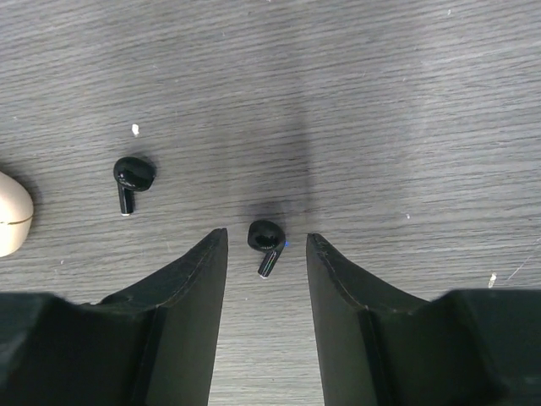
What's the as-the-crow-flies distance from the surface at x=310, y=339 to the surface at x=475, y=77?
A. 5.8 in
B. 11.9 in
A
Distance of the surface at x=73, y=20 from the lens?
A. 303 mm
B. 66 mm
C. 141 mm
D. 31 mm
C
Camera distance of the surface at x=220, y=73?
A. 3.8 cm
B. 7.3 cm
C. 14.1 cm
C
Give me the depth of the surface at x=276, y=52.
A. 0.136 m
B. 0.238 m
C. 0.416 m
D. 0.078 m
A
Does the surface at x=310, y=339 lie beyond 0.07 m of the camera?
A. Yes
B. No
A
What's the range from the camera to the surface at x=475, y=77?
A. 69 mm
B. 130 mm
B
